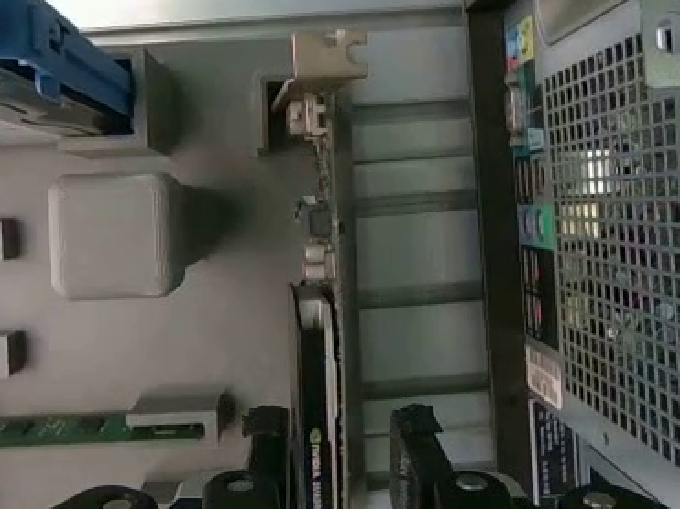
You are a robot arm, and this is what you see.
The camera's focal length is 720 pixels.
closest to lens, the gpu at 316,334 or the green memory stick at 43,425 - the gpu
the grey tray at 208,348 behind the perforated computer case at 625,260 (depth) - 10.2 centimetres
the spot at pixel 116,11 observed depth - 30.0 centimetres
